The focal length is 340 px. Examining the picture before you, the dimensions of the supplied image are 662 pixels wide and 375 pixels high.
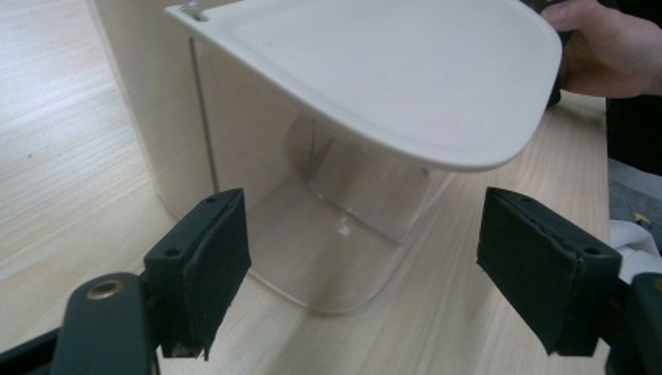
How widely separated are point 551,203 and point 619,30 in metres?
0.139

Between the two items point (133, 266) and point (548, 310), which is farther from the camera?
point (133, 266)

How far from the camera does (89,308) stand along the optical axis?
5.7 centimetres

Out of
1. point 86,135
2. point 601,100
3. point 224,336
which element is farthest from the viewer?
point 601,100

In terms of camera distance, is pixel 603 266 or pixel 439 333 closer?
pixel 603 266

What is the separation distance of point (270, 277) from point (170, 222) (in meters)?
0.065

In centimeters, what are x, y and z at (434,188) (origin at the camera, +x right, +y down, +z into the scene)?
(7.3, 0.0, 23.8)

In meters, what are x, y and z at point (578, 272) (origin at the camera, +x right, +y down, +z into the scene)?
(0.048, 0.017, 0.066)

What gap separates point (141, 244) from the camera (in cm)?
17.5

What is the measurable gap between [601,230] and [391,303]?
175 millimetres

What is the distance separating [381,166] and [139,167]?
0.159 meters

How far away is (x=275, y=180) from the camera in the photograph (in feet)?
0.672

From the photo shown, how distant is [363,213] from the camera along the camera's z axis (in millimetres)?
212

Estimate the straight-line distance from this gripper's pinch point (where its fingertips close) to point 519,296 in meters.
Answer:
0.052

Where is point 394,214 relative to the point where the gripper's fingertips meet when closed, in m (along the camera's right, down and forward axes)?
(0.030, 0.010, 0.102)

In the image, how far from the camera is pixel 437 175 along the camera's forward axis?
0.248m

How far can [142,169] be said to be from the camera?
0.683ft

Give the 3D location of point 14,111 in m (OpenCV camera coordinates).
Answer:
(-0.210, -0.050, 0.223)

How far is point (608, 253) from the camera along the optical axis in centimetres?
6.5

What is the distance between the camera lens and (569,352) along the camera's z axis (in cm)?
7.1

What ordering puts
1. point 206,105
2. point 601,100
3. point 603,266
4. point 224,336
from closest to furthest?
point 603,266
point 206,105
point 224,336
point 601,100

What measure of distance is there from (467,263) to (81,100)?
284 mm

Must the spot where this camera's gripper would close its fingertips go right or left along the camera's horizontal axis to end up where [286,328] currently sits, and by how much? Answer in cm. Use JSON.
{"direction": "left", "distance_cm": 3.0}

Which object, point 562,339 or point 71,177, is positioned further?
point 71,177

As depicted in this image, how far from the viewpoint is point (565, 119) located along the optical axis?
33.6cm

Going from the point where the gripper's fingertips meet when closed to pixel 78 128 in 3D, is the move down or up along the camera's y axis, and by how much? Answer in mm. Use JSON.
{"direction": "up", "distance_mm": 46}

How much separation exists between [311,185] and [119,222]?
0.362 feet
